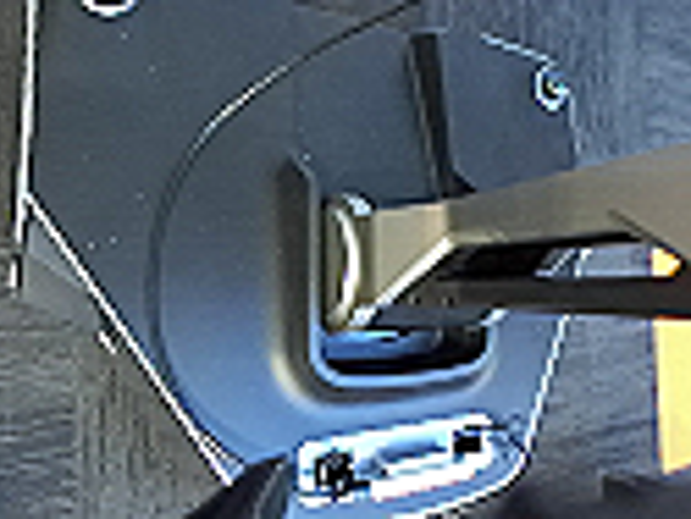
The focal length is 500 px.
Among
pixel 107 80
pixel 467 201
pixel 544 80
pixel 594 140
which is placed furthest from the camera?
pixel 594 140

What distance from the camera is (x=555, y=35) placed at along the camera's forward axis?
1.128m

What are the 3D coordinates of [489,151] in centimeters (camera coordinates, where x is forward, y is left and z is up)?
(63.3, -18.3, 13.7)

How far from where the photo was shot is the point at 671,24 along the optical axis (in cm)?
133.6

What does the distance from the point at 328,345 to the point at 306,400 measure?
0.077 m

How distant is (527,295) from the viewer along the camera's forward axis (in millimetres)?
286

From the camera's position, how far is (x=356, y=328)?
0.431 m

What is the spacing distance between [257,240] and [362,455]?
232mm

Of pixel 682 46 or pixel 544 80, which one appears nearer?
pixel 544 80

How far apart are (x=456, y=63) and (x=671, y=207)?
1.584ft

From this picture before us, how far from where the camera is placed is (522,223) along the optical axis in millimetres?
285

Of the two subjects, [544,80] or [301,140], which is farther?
[544,80]

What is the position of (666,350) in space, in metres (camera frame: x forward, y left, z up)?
(1.240, -0.817, -0.233)

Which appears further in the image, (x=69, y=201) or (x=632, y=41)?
(x=632, y=41)

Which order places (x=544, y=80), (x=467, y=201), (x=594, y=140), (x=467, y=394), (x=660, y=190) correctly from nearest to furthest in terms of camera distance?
(x=660, y=190), (x=467, y=201), (x=467, y=394), (x=544, y=80), (x=594, y=140)

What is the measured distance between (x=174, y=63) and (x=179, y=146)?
0.080m

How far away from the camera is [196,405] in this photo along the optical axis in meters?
0.423

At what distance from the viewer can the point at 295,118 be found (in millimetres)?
514

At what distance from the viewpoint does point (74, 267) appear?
1.334 feet

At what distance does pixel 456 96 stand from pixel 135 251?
1.391ft

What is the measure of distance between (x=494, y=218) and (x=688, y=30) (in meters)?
1.503

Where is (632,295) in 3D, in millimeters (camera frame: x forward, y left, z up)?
(232, -136, -17)

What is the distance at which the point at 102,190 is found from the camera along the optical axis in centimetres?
41.8
